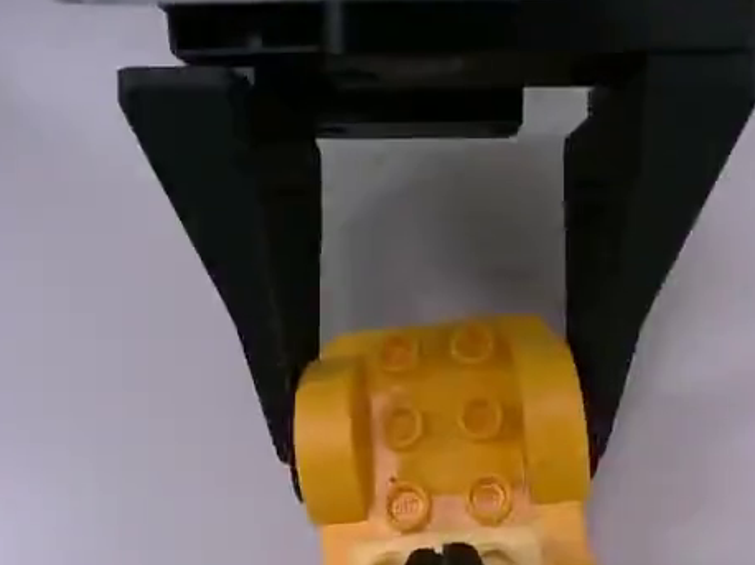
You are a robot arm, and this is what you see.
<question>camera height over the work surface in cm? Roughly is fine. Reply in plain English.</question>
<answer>The lens's height over the work surface is 14 centimeters.</answer>
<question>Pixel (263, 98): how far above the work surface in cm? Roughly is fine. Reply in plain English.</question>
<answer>Measured up from the work surface, pixel (263, 98) is at 7 centimeters.</answer>
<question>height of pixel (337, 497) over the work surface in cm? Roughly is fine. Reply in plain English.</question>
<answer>Measured up from the work surface, pixel (337, 497) is at 3 centimeters.</answer>
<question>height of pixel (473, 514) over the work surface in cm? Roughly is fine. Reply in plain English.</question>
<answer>Relative to the work surface, the height of pixel (473, 514) is 3 centimeters.</answer>
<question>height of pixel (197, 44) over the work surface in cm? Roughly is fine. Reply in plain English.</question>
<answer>Relative to the work surface, the height of pixel (197, 44) is 8 centimeters.</answer>
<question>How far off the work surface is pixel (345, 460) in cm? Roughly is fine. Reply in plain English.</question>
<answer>Measured up from the work surface, pixel (345, 460) is at 3 centimeters.</answer>
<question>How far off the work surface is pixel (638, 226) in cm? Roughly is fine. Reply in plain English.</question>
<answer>Pixel (638, 226) is 5 centimeters above the work surface.</answer>
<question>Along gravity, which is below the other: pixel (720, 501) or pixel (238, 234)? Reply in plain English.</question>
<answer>The one that's lower is pixel (720, 501).</answer>
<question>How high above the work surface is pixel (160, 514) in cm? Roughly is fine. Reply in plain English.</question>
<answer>Relative to the work surface, the height of pixel (160, 514) is 0 centimeters.</answer>
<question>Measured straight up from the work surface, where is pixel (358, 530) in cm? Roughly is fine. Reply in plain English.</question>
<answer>Relative to the work surface, the height of pixel (358, 530) is 3 centimeters.</answer>
